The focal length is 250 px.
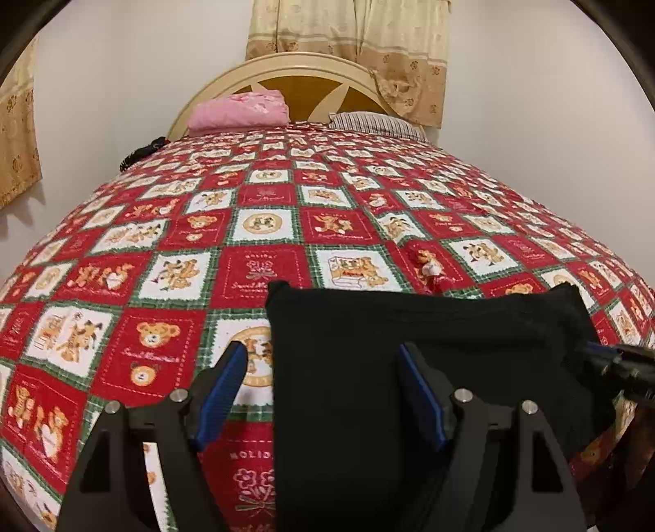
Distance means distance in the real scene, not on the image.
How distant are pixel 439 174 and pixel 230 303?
24.21 inches

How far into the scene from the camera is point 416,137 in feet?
4.123

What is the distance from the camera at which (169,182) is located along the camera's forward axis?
0.432 metres

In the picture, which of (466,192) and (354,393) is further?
(466,192)

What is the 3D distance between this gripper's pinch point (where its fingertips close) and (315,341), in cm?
2.7

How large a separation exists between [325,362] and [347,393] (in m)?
0.024

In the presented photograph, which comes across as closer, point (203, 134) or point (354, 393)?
point (354, 393)

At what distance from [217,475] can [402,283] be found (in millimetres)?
210

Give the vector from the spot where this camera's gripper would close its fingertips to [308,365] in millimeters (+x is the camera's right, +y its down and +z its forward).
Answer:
(-6, 16, 13)

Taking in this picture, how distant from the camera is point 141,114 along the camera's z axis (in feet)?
3.538

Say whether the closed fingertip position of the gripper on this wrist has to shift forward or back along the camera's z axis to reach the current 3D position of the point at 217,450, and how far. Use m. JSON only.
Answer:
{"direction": "back", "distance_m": 0.025}

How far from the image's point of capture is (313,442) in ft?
0.347

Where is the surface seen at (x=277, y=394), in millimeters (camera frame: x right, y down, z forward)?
(-23, 63, 127)

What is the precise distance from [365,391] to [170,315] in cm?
15.8

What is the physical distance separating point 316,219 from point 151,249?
209 millimetres

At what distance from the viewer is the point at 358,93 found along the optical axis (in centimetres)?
126.0

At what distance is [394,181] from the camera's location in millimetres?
452

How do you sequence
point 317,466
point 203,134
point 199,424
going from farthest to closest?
point 203,134 → point 317,466 → point 199,424

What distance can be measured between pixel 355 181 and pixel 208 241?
293mm

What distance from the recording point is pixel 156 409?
63 mm

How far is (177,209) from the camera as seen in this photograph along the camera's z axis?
0.328 metres

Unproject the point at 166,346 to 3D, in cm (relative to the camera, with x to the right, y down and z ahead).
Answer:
(-11.1, 4.9, 15.4)

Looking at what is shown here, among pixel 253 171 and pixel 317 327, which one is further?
pixel 253 171

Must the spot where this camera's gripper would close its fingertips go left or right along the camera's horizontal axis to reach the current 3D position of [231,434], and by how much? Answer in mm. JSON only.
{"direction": "left", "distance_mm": 49}

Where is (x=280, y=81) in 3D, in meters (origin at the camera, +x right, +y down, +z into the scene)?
(-0.238, -1.205, 1.157)

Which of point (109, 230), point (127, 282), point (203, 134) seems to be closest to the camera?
point (127, 282)

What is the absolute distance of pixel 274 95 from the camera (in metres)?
1.103
